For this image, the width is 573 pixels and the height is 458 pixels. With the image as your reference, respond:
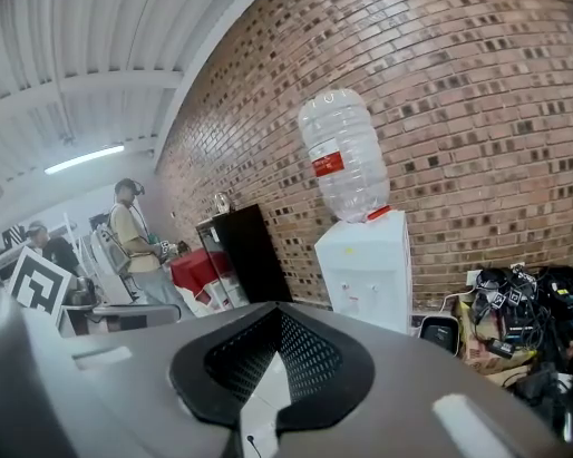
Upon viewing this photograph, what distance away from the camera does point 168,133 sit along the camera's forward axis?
6.333ft

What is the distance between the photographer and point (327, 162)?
1.621ft

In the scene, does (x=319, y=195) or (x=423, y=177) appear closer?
(x=423, y=177)

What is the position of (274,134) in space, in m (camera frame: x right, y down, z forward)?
(-0.073, -0.610, 0.996)

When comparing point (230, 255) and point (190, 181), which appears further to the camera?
point (190, 181)

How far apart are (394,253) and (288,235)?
2.872ft

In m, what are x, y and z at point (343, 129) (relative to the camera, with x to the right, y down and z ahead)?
(0.169, -0.289, 0.438)

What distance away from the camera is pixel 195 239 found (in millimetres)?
2565

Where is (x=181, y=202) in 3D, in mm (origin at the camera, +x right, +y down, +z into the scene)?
(-1698, -432, 2426)

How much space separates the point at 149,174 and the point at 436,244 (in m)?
4.389

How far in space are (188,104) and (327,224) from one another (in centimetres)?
191.4

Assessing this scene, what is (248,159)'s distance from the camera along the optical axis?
4.001ft

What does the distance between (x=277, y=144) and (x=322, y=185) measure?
0.625m

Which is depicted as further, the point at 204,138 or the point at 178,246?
the point at 178,246

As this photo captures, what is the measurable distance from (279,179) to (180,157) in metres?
1.728

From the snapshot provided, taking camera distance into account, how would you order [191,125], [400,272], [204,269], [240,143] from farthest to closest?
[191,125] → [204,269] → [240,143] → [400,272]

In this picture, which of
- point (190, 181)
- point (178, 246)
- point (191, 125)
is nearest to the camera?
point (191, 125)

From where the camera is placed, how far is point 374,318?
1.912 ft

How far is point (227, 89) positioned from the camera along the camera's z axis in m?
1.062

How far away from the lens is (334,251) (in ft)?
1.854

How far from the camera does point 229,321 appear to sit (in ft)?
0.267

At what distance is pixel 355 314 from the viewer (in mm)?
638

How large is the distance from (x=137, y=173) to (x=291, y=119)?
3580 mm
